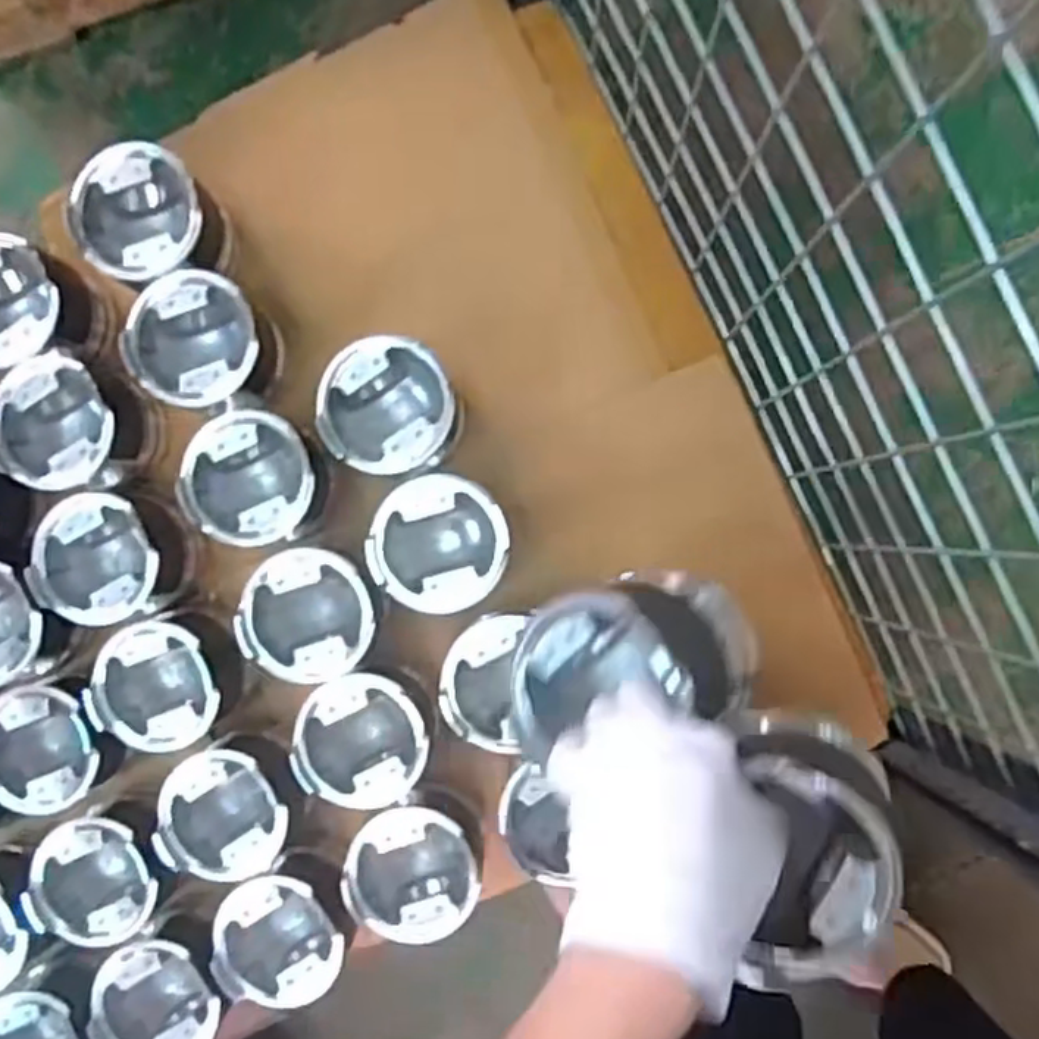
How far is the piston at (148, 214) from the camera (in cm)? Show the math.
Edge pixels: (66, 224), (229, 224)
Physical size ≈ 12.9 cm
Size in pixels = 229 - 66 = 163 px
Focal length ≈ 940 px
Distance = focal length * physical size / size in pixels = 940 * 12.9 / 163 = 74.4 cm
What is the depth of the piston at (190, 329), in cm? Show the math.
Edge pixels: (119, 338), (279, 338)
Physical size ≈ 12.5 cm
Size in pixels = 279 - 119 = 160 px
Distance = focal length * physical size / size in pixels = 940 * 12.5 / 160 = 73.4 cm
